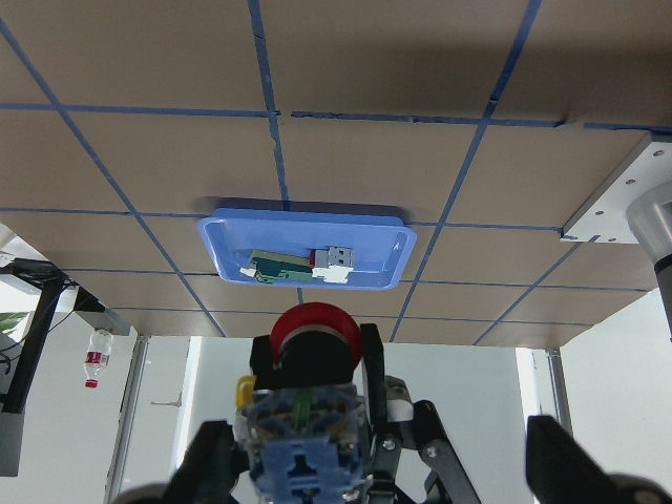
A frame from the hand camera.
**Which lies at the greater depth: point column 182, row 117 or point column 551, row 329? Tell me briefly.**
point column 551, row 329

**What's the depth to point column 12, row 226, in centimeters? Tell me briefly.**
Its depth is about 80.6 cm.

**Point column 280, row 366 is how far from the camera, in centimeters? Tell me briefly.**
It's about 17.8 cm away.

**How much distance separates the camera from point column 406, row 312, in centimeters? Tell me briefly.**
About 114.7 cm from the camera.

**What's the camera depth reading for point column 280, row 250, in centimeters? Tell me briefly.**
Its depth is about 86.0 cm.

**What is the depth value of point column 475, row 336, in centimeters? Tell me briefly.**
Around 131.3 cm.

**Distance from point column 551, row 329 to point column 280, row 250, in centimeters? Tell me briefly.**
My estimate is 77.0 cm.

